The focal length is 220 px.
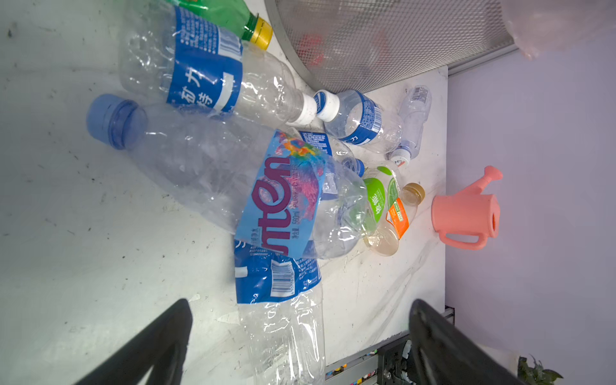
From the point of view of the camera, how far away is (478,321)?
60.3 cm

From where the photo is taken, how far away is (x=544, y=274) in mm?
525

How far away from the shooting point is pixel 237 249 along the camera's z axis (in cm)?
20.8

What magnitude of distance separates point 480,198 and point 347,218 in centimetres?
51.2

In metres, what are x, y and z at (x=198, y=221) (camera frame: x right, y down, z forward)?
(-0.095, 0.027, 0.198)

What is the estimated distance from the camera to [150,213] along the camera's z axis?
6.86 inches

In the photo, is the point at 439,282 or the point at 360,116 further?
the point at 439,282

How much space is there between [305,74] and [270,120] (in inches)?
4.51

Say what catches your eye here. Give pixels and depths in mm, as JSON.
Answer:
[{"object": "pink watering can", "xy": [467, 213], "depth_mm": 506}]

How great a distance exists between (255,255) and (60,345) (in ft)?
0.440

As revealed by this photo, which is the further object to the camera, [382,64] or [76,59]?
[382,64]

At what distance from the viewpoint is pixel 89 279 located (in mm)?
150

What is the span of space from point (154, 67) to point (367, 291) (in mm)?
382

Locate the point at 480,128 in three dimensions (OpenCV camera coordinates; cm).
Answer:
(55.0, -17.5, 66.8)

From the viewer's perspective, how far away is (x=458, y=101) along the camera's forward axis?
0.724m

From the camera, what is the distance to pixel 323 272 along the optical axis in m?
0.298

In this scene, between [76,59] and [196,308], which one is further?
[196,308]

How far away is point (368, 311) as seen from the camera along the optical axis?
36.1cm
